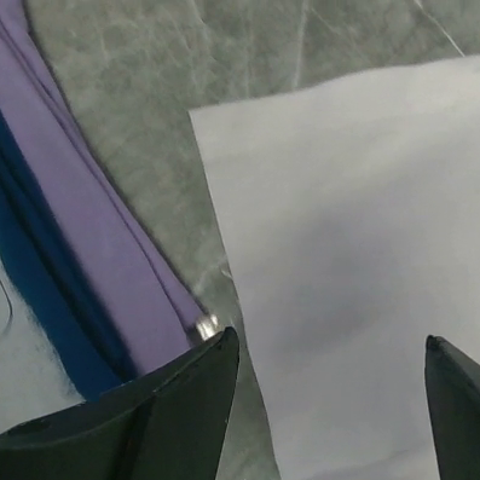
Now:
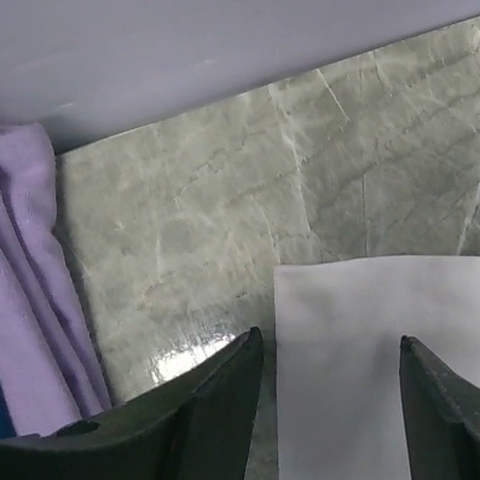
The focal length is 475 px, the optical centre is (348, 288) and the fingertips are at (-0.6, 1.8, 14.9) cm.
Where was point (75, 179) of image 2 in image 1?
[36, 5]
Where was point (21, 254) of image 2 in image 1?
[12, 44]
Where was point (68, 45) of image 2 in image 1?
out of view
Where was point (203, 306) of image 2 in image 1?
[141, 80]
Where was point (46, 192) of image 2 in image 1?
[18, 8]
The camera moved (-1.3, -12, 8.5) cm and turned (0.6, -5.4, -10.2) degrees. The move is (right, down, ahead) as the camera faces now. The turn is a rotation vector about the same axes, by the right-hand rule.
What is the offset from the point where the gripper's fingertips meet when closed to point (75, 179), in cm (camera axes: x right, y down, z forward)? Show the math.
Match in image 1: (36, 5)
Lens distortion: small
With the camera's turn undone = (36, 5) rotated by (-0.6, 5.4, 10.2) degrees = (148, -19)
Disparity in y = -19 - 179 = -198 px
Pixels from centre = -19 - 288 = -307 px
Depth = (focal length × move down - pixels from centre × move ahead) / disparity = (475 × (-12) - (-307) × 8.5) / (-198) = (-5700 - (-2609.5)) / (-198) = -3090.5 / (-198) = 15.6 cm
Right of the camera = (x - centre x) × depth / focal length = (75 - 348) × 15.6 / 475 = -9.0 cm
Down from the camera = (y - centre y) × depth / focal length = (179 - 288) × 15.6 / 475 = -3.6 cm
Offset = (right, down, depth) - fingertips = (-9.0, -3.6, 15.6) - (-0.6, 1.8, 14.9) = (-8.4, -5.4, 0.7) cm
Between the fingers? no
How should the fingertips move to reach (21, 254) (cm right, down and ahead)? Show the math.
Match in image 1: (12, 44)
Lens distortion: small
With the camera's turn undone = (12, 44) rotated by (-0.6, 5.4, 10.2) degrees = (121, 15)
Disparity in y = 15 - 254 = -239 px
Pixels from centre = 15 - 288 = -273 px
Depth = (focal length × move down - pixels from centre × move ahead) / disparity = (475 × (-12) - (-273) × 8.5) / (-239) = (-5700 - (-2320.5)) / (-239) = -3379.5 / (-239) = 14.1 cm
Right of the camera ≈ -9.9 cm
Down from the camera ≈ -1.0 cm
Offset = (right, down, depth) - fingertips = (-9.9, -1.0, 14.1) - (-0.6, 1.8, 14.9) = (-9.3, -2.8, -0.8) cm
Between the fingers? no
